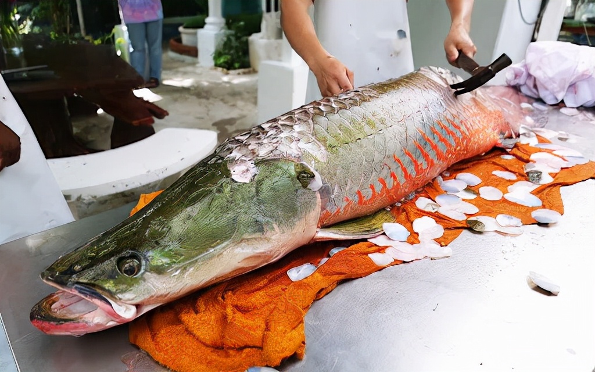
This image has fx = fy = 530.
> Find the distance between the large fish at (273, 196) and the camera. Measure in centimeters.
118.8 centimeters, roughly.
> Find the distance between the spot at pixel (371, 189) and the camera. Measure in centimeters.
135.9 centimeters, roughly.
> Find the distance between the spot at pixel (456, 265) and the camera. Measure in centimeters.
125.9 centimeters, roughly.
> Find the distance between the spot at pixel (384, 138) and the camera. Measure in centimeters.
138.4 centimeters, roughly.
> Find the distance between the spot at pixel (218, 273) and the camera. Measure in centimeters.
113.3 centimeters, roughly.
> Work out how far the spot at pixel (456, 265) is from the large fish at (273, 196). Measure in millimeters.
I get 466 millimeters.
